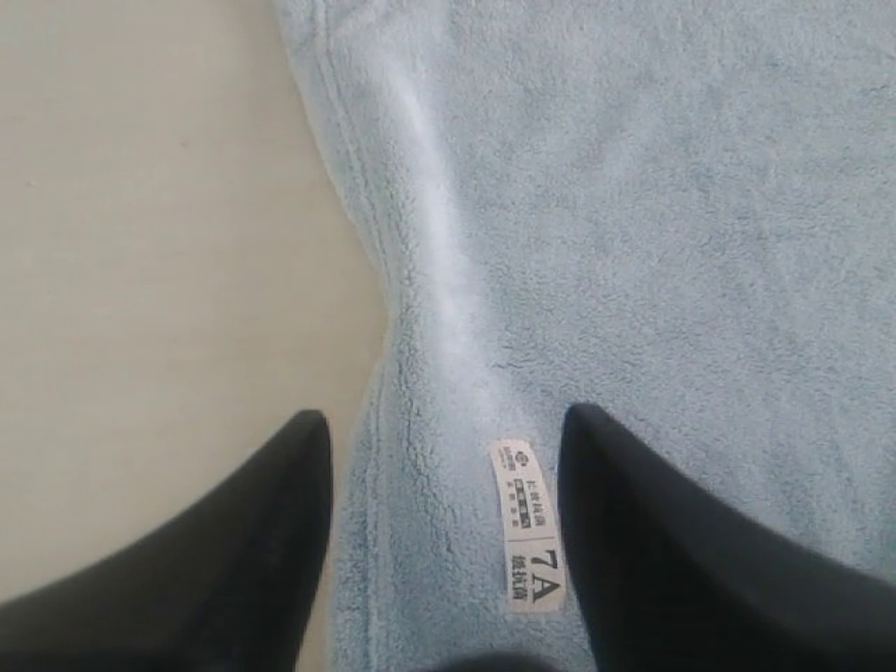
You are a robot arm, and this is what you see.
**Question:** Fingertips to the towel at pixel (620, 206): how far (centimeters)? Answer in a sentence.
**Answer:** Right now, the towel is 20.5 cm from the gripper tips.

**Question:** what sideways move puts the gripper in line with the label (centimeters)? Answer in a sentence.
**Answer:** Measured sideways from the fingers, the position of the label is 3.4 cm right.

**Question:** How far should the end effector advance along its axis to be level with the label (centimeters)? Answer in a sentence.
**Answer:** Along the gripper's pointing direction, the label lies ahead of the fingertips by 11.6 cm.

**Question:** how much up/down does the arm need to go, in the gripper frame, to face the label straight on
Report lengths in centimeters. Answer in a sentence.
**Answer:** The up/down move of the end effector in its own frame that lines it up with the label is 10.5 cm down.

